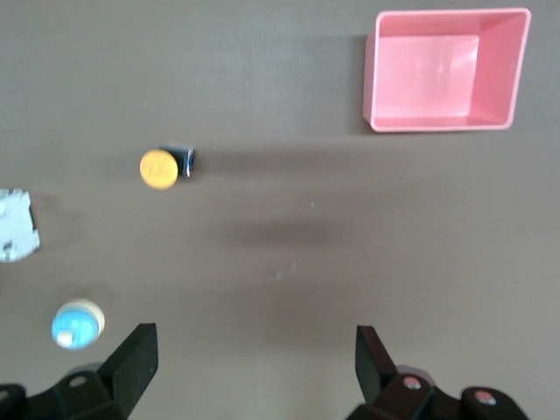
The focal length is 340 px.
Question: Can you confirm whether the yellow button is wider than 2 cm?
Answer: Yes

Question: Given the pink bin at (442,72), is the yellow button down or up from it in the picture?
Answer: down

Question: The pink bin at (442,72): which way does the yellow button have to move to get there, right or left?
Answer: right

